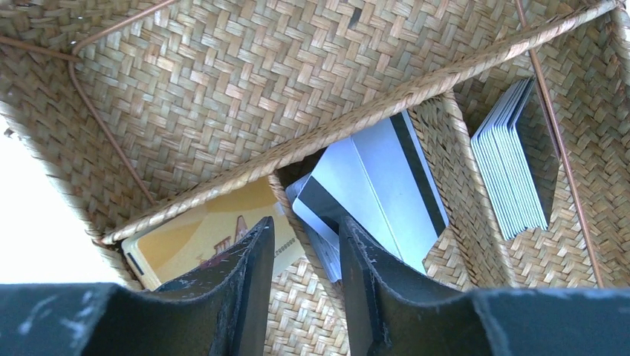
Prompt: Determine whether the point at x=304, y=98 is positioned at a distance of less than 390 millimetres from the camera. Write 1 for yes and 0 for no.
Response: 1

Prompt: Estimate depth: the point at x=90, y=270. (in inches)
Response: Around 8.1 inches.

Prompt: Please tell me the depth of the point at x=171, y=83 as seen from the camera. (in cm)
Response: I'd say 18.0 centimetres.

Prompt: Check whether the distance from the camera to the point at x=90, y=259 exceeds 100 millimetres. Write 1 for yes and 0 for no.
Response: 1

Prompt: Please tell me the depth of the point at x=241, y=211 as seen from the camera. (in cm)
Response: That's 17.2 centimetres.

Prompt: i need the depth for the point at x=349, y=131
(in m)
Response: Somewhere near 0.131 metres.

